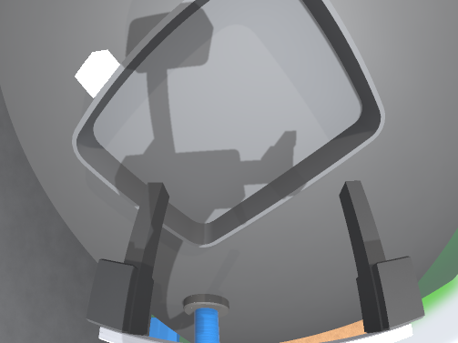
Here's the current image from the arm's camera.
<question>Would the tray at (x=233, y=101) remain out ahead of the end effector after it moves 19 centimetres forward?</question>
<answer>no</answer>
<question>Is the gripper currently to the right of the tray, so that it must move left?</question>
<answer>yes</answer>
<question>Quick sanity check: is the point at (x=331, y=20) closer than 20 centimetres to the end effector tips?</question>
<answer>yes</answer>
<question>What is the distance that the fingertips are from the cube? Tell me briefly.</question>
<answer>Close to 14.6 centimetres.</answer>
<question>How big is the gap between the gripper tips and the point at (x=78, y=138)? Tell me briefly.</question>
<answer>Estimated at 15.5 centimetres.</answer>
